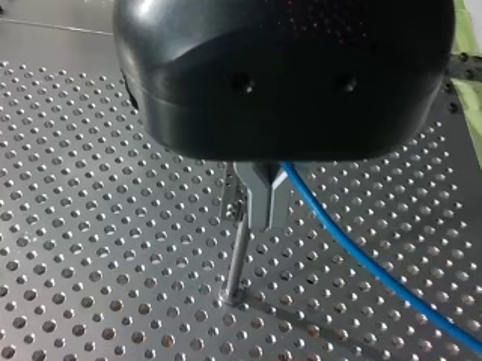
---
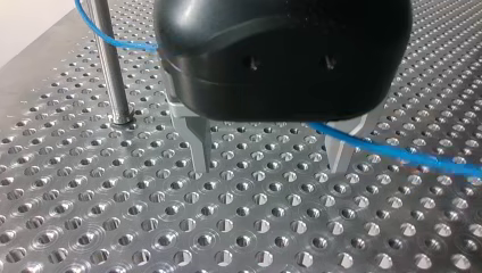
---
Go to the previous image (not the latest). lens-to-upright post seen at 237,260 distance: 29 cm
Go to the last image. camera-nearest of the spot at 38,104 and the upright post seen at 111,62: the upright post seen at 111,62
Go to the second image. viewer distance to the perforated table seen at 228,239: 18 cm
